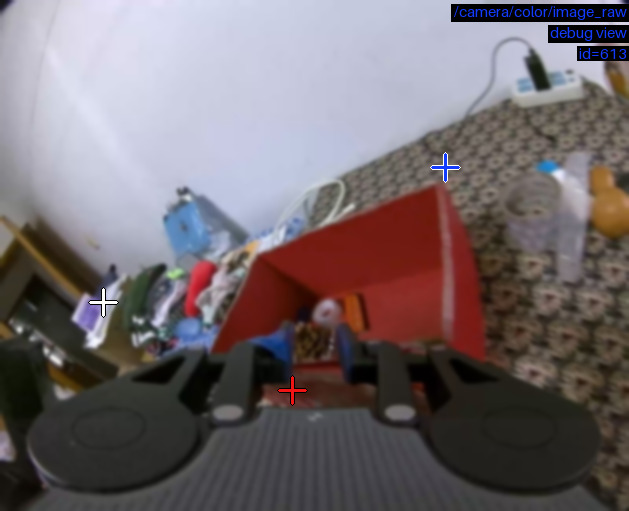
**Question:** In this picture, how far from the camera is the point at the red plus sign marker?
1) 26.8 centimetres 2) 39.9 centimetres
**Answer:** 1

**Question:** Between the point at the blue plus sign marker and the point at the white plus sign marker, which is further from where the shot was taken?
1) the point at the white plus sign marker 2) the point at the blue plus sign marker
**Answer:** 1

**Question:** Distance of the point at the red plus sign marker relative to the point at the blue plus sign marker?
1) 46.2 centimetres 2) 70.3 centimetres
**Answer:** 1

